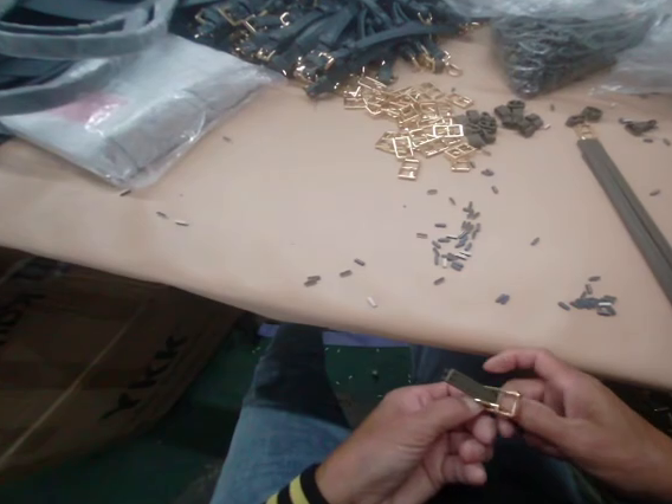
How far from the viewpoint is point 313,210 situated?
13.96 inches

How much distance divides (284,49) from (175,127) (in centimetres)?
16.3

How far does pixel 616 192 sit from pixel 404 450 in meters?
0.33

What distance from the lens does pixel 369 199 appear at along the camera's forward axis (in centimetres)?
34.9

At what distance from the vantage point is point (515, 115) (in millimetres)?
358

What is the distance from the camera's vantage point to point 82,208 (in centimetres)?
40.2

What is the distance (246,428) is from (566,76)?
68.5 centimetres

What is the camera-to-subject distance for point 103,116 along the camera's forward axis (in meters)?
0.39

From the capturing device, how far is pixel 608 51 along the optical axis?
0.35 m

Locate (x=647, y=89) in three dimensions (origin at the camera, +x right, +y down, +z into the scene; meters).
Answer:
(0.337, -0.237, 0.334)

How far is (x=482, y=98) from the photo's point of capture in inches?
15.43

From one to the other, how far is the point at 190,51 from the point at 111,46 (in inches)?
2.72

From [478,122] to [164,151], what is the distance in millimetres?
315

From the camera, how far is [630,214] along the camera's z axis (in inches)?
11.22

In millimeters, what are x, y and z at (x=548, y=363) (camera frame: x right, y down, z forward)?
(138, 97, 219)

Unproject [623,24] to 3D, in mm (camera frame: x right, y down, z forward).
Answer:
(312, -333, 339)

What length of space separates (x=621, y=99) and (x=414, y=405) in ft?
1.54

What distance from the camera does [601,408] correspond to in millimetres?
182
